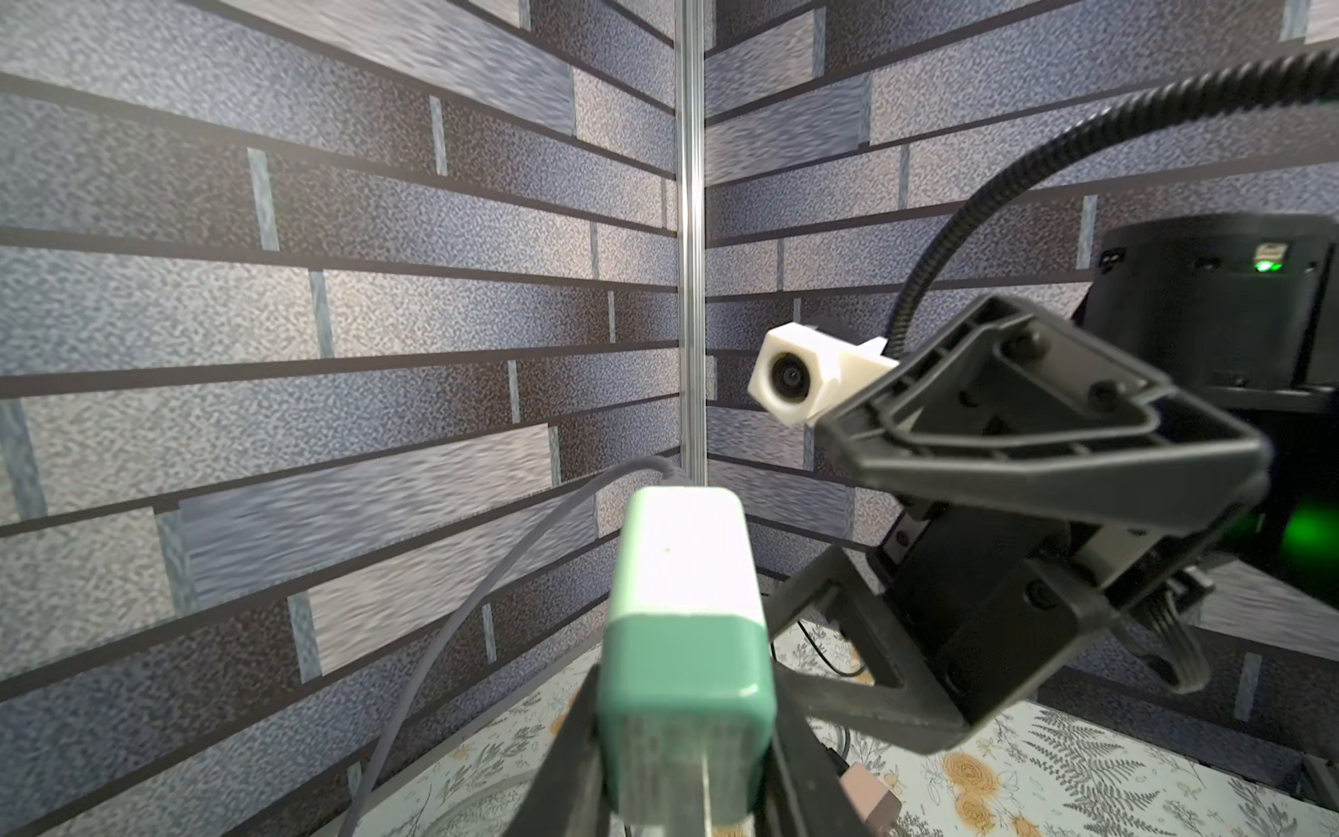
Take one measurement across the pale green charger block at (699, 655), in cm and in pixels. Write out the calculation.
Actual span: about 2.5 cm
Opposite edges: (602, 655), (769, 655)
Span in the image = 769 - 602 = 167 px
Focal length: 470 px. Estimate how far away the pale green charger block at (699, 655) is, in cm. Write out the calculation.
Depth = focal length * actual span / span in the image = 470 * 2.5 / 167 = 7.0 cm
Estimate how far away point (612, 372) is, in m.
0.706
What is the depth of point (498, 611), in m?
0.576
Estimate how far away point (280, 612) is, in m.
0.405
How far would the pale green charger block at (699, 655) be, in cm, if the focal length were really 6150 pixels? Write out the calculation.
Depth = focal length * actual span / span in the image = 6150 * 2.5 / 167 = 92.1 cm
